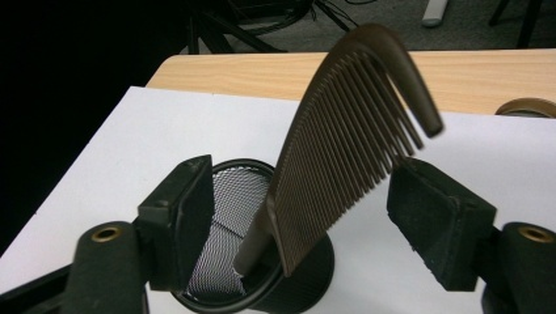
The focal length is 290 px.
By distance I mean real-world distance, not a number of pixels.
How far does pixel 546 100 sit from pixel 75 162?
1.911 ft

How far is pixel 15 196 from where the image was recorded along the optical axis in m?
0.875

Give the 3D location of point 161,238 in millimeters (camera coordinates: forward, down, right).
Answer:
(68, 20, -28)

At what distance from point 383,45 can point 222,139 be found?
29.0 centimetres

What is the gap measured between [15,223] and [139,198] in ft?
2.835

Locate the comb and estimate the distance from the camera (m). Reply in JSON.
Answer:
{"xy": [348, 143], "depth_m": 0.084}

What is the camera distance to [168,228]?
2.65 inches

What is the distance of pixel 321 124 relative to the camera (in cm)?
9.5

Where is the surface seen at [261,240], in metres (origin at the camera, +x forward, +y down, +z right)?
(0.162, 0.048, -0.009)

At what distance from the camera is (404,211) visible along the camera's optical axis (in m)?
0.089

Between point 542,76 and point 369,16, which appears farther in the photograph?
point 369,16

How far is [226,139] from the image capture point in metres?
0.342

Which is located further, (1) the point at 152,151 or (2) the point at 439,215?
(1) the point at 152,151

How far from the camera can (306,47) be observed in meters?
1.383

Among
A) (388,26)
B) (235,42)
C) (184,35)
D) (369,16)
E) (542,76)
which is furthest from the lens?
(235,42)

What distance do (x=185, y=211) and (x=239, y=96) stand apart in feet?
1.034

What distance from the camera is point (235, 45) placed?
1.633 meters

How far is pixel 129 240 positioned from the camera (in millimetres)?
63

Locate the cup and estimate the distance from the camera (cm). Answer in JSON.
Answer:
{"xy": [230, 196], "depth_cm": 20.8}
